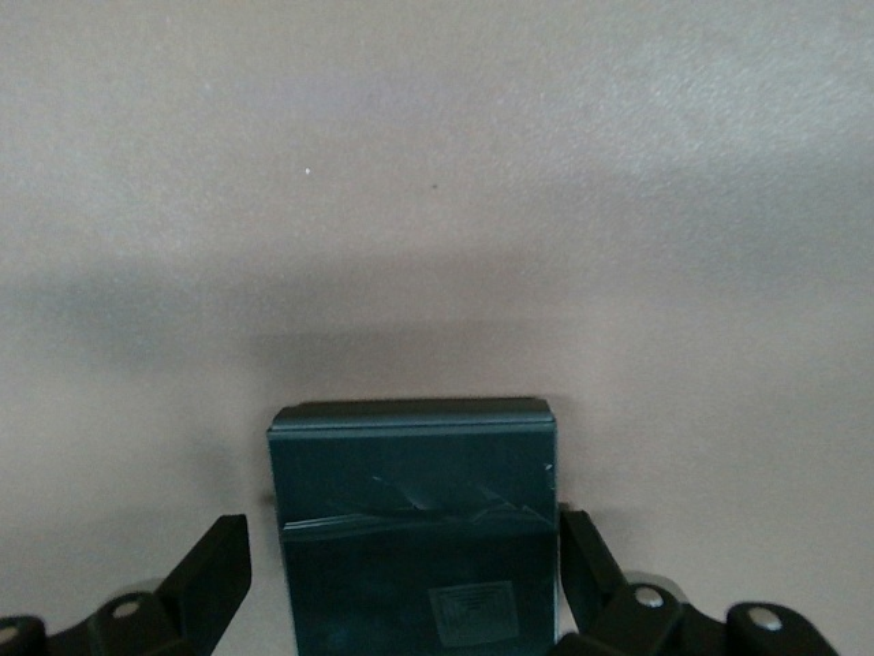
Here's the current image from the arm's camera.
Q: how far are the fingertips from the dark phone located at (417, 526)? ~3.6 centimeters
